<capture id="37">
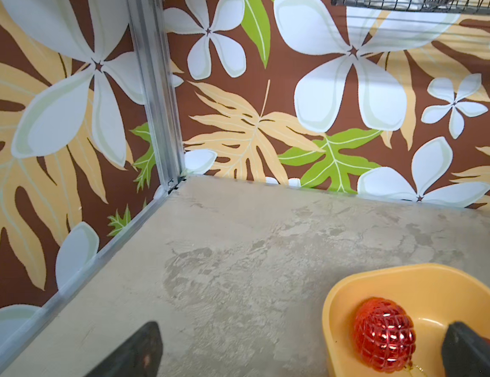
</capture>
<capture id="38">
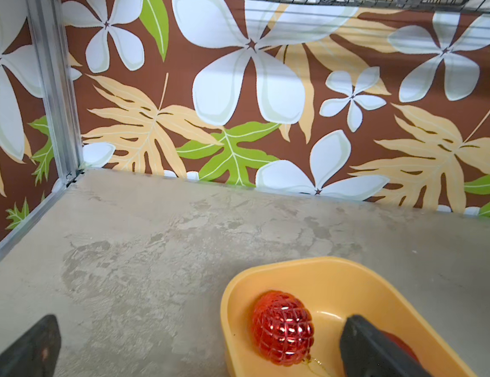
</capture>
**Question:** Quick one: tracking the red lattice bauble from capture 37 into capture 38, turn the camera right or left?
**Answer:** left

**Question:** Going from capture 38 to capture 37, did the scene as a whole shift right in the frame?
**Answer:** yes

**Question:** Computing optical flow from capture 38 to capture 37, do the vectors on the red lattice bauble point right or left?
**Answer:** right

